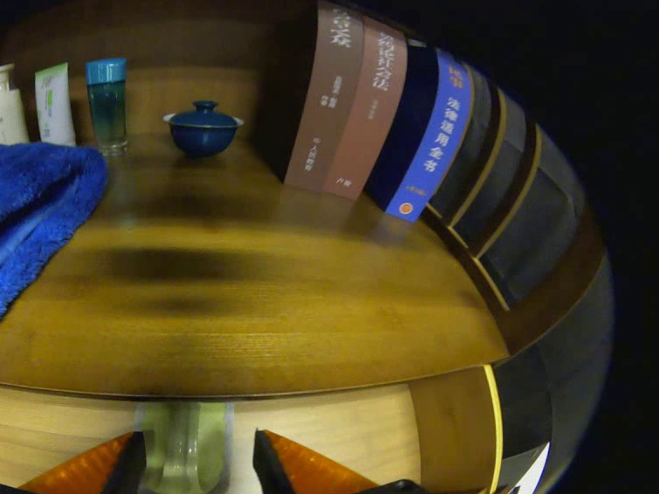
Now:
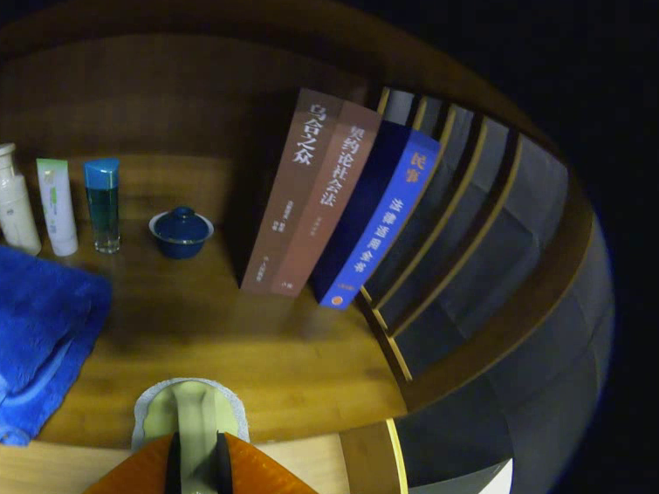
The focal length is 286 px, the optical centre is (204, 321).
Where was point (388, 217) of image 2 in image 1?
[450, 114]
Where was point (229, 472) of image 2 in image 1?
on the gripper
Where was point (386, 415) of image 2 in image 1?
[486, 355]
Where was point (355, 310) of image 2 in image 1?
[426, 226]
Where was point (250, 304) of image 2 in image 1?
[298, 198]
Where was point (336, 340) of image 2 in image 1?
[416, 251]
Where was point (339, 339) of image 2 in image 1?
[419, 250]
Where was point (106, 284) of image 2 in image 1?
[100, 159]
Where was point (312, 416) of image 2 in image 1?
[414, 346]
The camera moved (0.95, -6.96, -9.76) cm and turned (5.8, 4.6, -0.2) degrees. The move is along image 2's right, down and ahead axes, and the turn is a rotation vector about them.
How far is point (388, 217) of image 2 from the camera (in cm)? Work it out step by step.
In image 1: (450, 114)
Lens distortion: too large to triangulate
Depth by eye ~ 21.8 cm
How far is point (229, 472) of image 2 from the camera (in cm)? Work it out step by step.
In image 1: it moves with the camera, so can't triangulate
Depth by eye ~ 9.6 cm
